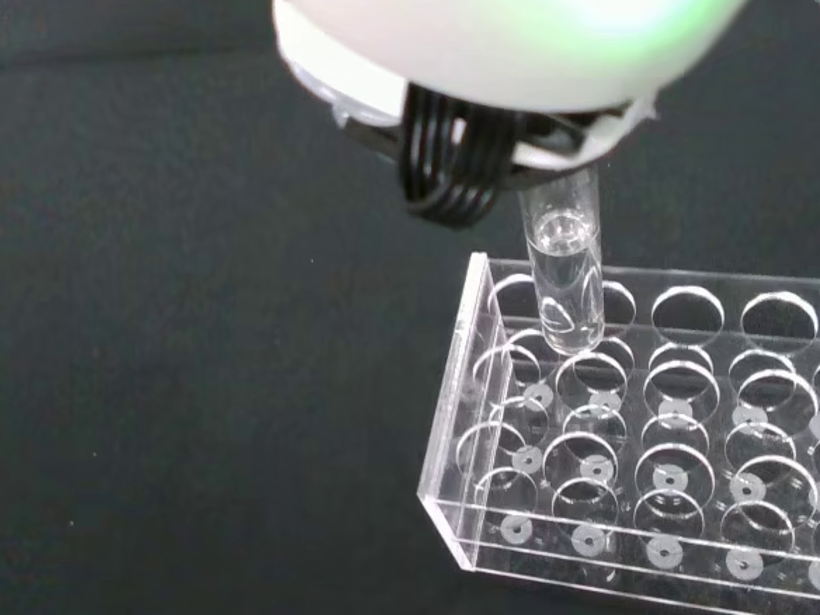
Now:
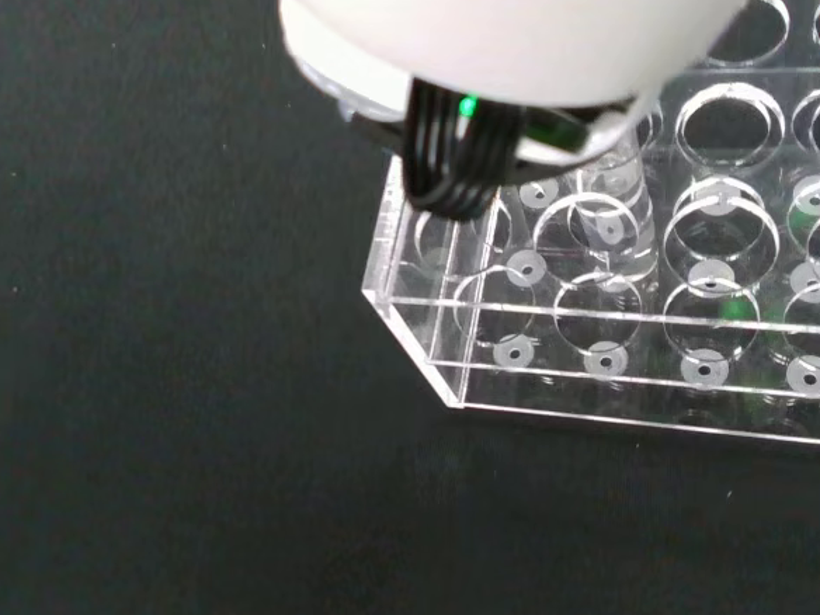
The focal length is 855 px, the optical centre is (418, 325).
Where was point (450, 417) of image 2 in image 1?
[462, 578]
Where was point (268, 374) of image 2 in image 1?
[312, 536]
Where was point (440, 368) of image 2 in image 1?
[462, 543]
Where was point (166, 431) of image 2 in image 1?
[225, 582]
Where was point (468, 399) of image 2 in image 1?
[478, 564]
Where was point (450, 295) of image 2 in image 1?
[471, 492]
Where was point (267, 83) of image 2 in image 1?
[316, 290]
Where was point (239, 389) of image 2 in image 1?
[287, 548]
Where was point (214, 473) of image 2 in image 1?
out of view
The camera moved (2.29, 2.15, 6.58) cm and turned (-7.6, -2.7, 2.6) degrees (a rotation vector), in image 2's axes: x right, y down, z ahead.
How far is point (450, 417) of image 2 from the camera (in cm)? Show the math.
In image 1: (462, 578)
Lens distortion: small
With the camera's turn undone = (462, 578) rotated by (7.6, 2.7, -2.6) degrees = (509, 456)
Disparity in x = 509 − 450 = 59 px
Pixels from centre = 509 − 418 = 91 px
Depth = (focal length × move right − pixels from centre × move ahead) / disparity = (855 × 2.29 − 91 × 6.58) / 59 = (1957.95 − 598.78) / 59 = 1359.17 / 59 = 23.0 cm
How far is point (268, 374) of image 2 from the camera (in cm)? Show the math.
In image 1: (312, 536)
Lens distortion: small
With the camera's turn undone = (312, 536) rotated by (7.6, 2.7, -2.6) degrees = (362, 422)
Disparity in x = 362 − 268 = 94 px
Pixels from centre = 362 − 418 = -56 px
Depth = (focal length × move right − pixels from centre × move ahead) / disparity = (855 × 2.29 − (-56) × 6.58) / 94 = (1957.95 − (-368.48)) / 94 = 2326.43 / 94 = 24.7 cm
